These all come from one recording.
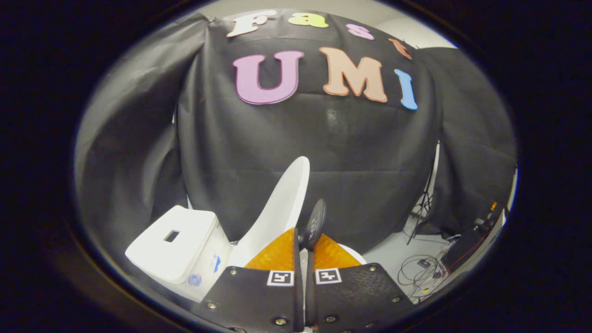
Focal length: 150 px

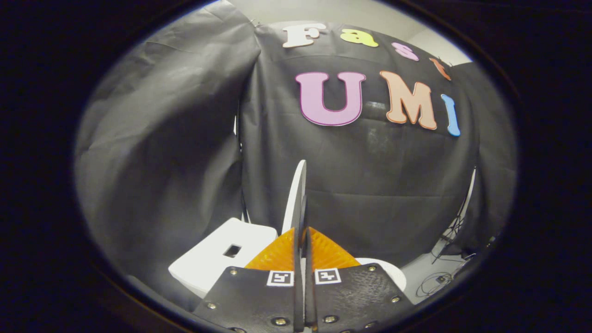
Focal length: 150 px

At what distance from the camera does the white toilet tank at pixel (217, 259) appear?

25.1 cm

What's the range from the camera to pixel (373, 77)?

54.7 cm

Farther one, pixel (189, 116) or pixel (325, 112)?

pixel (325, 112)

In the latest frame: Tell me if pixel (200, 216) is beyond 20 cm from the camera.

yep

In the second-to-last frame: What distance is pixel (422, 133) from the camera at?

66.3 cm

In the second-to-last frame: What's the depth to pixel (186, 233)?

28.8 cm

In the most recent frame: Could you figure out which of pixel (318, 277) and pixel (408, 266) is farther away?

pixel (408, 266)

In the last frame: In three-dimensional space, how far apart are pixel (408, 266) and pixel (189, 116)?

143.0 cm

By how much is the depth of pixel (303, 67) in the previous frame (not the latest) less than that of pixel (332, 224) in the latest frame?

16.2 cm

